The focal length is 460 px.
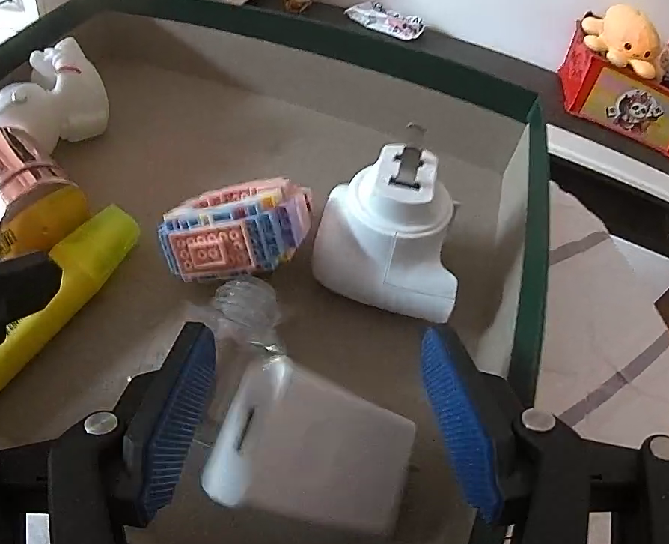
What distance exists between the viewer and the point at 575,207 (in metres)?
0.24

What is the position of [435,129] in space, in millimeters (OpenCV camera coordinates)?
(55, -75, 236)

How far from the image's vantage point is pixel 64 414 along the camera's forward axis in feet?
0.45

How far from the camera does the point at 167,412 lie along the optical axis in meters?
0.08

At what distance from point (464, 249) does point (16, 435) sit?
0.20m

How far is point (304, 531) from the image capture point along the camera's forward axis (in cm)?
13.0

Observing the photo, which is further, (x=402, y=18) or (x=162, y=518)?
(x=402, y=18)

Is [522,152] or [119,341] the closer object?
[119,341]

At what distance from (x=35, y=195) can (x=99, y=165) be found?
0.07 m

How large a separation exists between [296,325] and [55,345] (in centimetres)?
9.5

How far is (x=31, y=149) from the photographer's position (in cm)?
15.4

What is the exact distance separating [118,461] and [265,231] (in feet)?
0.32

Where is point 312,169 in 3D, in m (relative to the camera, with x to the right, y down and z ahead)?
(-0.011, -0.050, 0.225)

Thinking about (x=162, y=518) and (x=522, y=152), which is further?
(x=522, y=152)

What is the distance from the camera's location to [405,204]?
14.6 centimetres

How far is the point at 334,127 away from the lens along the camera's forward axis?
245mm

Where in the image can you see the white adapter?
(316, 454)

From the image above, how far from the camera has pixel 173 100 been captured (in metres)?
0.24
